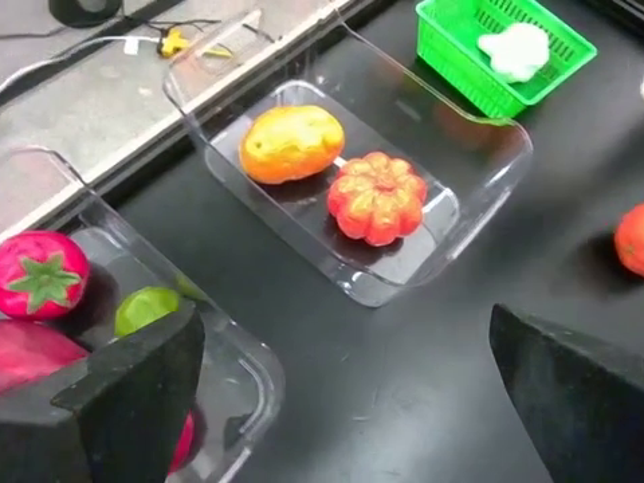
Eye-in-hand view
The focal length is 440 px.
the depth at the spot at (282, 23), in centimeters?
41.0 centimeters

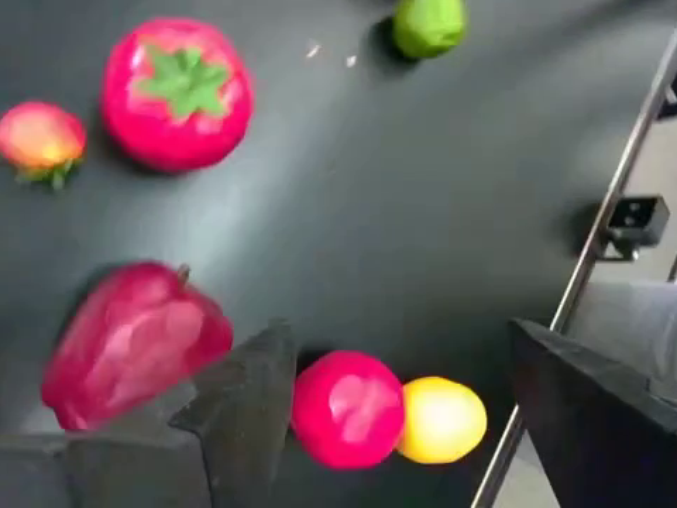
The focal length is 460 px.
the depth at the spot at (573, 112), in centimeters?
42.7 centimeters

